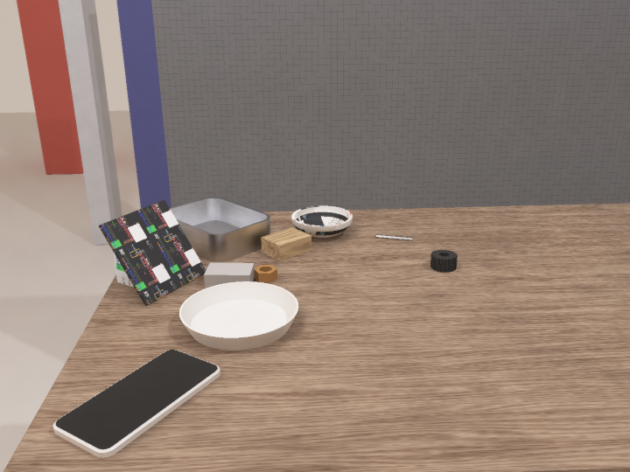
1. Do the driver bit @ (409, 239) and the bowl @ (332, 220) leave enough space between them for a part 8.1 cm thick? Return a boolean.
False
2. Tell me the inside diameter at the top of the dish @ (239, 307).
12.6 cm.
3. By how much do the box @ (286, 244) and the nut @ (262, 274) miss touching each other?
4.1 cm.
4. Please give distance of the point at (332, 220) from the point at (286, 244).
14.2 cm.
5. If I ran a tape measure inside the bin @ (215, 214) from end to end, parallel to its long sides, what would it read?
13.7 cm.
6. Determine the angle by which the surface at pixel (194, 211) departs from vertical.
0 degrees.
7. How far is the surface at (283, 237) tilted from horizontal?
0 degrees.
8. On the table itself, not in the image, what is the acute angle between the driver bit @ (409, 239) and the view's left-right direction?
15 degrees.
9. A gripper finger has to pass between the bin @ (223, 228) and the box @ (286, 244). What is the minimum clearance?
1.0 cm.
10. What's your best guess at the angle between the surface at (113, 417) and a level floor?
0 degrees.
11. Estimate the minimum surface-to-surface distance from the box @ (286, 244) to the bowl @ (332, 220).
1.1 cm.
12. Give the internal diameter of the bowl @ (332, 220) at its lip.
8.2 cm.
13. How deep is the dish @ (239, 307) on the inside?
1.8 cm.
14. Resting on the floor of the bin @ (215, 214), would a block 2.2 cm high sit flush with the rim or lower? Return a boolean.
True
